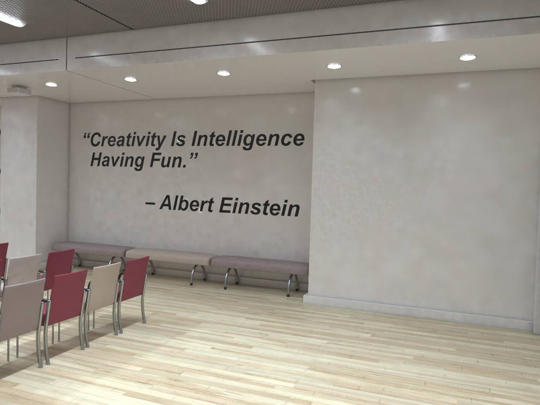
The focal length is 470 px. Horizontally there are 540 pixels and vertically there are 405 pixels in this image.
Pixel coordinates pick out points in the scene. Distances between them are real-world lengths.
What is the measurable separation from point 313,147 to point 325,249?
1.60 m

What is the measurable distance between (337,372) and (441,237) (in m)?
2.94

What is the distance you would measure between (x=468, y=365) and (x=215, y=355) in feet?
8.82

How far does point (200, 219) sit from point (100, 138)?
2898 mm

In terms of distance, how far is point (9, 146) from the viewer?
9647 millimetres

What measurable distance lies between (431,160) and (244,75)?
119 inches

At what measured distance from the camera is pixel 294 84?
7.61 meters

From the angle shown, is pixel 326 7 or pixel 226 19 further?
pixel 226 19

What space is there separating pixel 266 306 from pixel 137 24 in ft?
14.6

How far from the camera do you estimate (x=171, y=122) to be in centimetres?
924

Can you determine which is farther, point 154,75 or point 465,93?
point 154,75

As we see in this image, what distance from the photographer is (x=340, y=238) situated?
7.21m

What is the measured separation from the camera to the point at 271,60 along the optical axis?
6192 mm

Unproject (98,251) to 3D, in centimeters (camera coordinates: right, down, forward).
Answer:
(-337, 95, 922)

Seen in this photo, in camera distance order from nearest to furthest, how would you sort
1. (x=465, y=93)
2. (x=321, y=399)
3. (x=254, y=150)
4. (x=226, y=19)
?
(x=321, y=399), (x=226, y=19), (x=465, y=93), (x=254, y=150)

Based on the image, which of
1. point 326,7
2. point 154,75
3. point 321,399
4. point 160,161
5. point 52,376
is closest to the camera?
point 321,399

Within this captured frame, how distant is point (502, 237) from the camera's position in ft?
21.0

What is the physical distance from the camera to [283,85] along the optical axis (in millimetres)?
7715

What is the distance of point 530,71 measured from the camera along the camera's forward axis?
6.24 m

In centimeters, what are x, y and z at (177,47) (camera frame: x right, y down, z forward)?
(-127, -213, 641)

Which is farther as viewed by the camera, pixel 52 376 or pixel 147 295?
pixel 147 295

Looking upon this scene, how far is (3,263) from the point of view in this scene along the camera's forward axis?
22.7 ft

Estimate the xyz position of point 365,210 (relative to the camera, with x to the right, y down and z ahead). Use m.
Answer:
(1.45, 0.12, 7.06)
